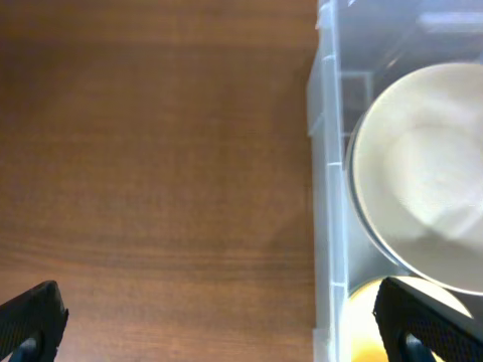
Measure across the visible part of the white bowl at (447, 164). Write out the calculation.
Physical size ~ 19.9 cm
Opposite edges: (446, 64), (446, 287)
Size in pixels = 287 - 64 = 223 px
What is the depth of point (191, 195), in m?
0.363
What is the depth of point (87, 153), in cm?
37.5
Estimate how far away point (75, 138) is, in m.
0.379
